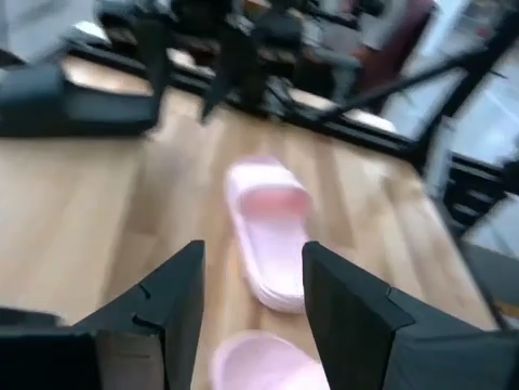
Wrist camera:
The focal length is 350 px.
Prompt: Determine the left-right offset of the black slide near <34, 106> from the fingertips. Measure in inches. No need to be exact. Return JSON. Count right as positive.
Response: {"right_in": -9}

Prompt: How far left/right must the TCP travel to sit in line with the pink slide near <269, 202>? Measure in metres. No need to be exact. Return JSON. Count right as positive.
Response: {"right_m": 0.04}

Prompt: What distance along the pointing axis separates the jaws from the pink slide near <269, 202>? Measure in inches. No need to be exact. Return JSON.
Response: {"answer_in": 13}

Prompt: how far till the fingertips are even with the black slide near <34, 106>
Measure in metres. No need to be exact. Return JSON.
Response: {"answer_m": 0.31}

